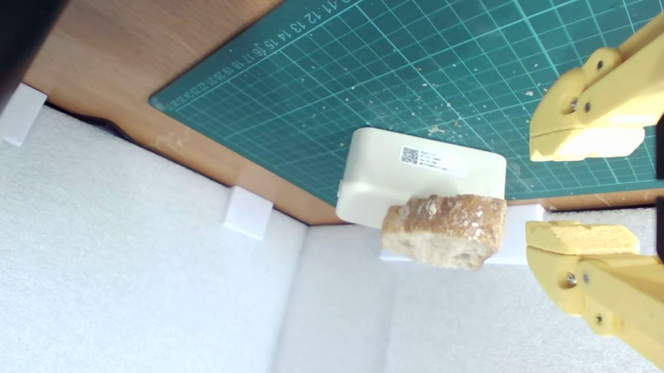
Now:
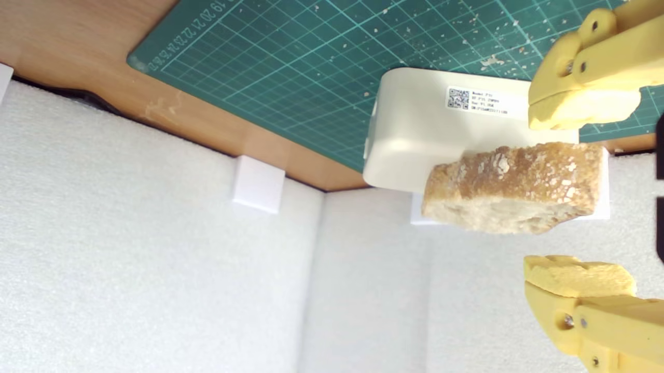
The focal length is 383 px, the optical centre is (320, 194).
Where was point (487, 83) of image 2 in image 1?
[433, 145]
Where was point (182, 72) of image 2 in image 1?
[193, 114]
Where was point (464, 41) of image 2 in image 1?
[412, 113]
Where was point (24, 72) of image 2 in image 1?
[56, 99]
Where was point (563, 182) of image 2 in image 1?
[473, 224]
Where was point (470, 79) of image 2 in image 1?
[420, 141]
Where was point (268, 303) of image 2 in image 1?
[245, 323]
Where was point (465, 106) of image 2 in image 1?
[414, 162]
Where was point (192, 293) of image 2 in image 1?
[177, 306]
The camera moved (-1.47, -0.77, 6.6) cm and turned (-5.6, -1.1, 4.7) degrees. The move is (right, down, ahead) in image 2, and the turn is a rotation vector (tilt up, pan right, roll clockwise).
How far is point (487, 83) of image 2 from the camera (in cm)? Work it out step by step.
Match in image 1: (433, 145)
Lens distortion: small
Corrected for the turn = (433, 145) rotated by (5.6, 1.1, -4.7) degrees = (437, 96)
Disparity in x = 437 - 487 = -50 px
Pixels from centre = 437 - 320 = 117 px
Depth = (focal length × move right - pixels from centre × move ahead) / disparity = (383 × (-1.47) - 117 × 6.6) / (-50) = (-563.01 - 772.2) / (-50) = -1335.21 / (-50) = 26.7 cm
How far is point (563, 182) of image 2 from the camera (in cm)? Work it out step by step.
Match in image 1: (473, 224)
Lens distortion: small
Corrected for the turn = (473, 224) rotated by (5.6, 1.1, -4.7) degrees = (482, 174)
Disparity in x = 482 - 563 = -81 px
Pixels from centre = 482 - 320 = 162 px
Depth = (focal length × move right - pixels from centre × move ahead) / disparity = (383 × (-1.47) - 162 × 6.6) / (-81) = (-563.01 - 1069.2) / (-81) = -1632.21 / (-81) = 20.2 cm
